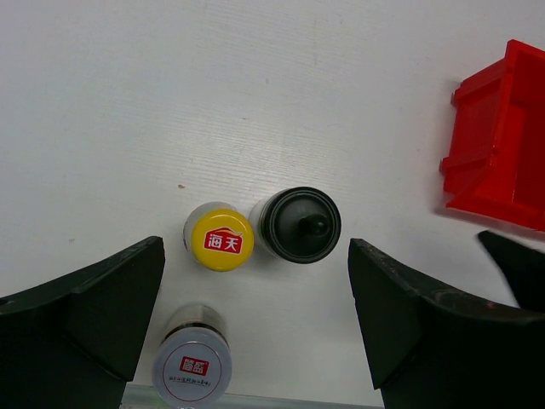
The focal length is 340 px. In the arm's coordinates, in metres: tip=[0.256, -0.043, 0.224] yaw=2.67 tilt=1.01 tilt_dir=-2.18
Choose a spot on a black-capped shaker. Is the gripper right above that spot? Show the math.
Black-capped shaker: at (298, 225)
Where the gripper would land: (246, 245)
Error right in the picture ≈ 0.051 m
Error up in the picture ≈ 0.015 m
Picture right, in the arm's axes = (cos(yaw), sin(yaw)) = (cos(2.67), sin(2.67)) = (-0.891, 0.454)
Picture up, in the arm's axes = (-sin(yaw), cos(yaw)) = (-0.454, -0.891)
Move = error right × picture right + error up × picture up = 0.051 × (-0.891, 0.454) + 0.015 × (-0.454, -0.891) = (-0.052, 0.010) m
Goal = tip + move = (0.256, -0.043) + (-0.052, 0.010) = (0.204, -0.033) m
Length of the move = √((-0.052)² + 0.010²) = 0.053 m
Lined up (within 0.02 m)? 0.053 ≥ 0.02, so no
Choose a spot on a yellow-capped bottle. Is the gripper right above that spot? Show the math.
Yellow-capped bottle: at (220, 239)
Where the gripper would land: (246, 245)
Error right in the picture ≈ -0.013 m
Error up in the picture ≈ 0.002 m
Picture right, in the arm's axes = (cos(yaw), sin(yaw)) = (cos(2.67), sin(2.67)) = (-0.891, 0.454)
Picture up, in the arm's axes = (-sin(yaw), cos(yaw)) = (-0.454, -0.891)
Move = error right × picture right + error up × picture up = -0.013 × (-0.891, 0.454) + 0.002 × (-0.454, -0.891) = (0.011, -0.008) m
Goal = tip + move = (0.256, -0.043) + (0.011, -0.008) = (0.267, -0.051) m
Length of the move = √(0.011² + (-0.008)²) = 0.014 m
Lined up (within 0.02 m)? 0.014 < 0.02, so yes
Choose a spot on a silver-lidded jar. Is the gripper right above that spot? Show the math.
Silver-lidded jar: at (193, 367)
Where the gripper would land: (246, 245)
Error right in the picture ≈ -0.024 m
Error up in the picture ≈ -0.093 m
Picture right, in the arm's axes = (cos(yaw), sin(yaw)) = (cos(2.67), sin(2.67)) = (-0.891, 0.454)
Picture up, in the arm's axes = (-sin(yaw), cos(yaw)) = (-0.454, -0.891)
Move = error right × picture right + error up × picture up = -0.024 × (-0.891, 0.454) + (-0.093) × (-0.454, -0.891) = (0.064, 0.072) m
Goal = tip + move = (0.256, -0.043) + (0.064, 0.072) = (0.320, 0.029) m
Length of the move = √(0.064² + 0.072²) = 0.096 m
Lined up (within 0.02 m)? 0.096 ≥ 0.02, so no
